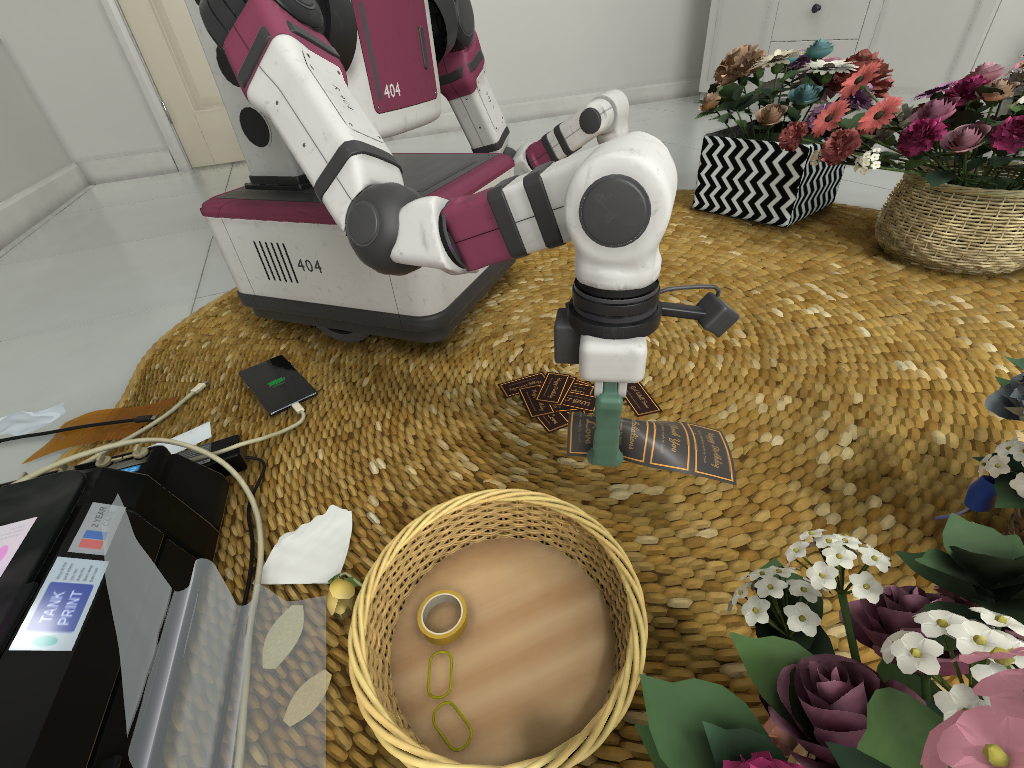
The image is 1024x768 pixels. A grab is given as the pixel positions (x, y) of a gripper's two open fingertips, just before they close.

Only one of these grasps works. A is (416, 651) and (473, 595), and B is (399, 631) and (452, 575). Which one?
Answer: A

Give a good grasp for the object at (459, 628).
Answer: [[427, 672], [457, 574]]

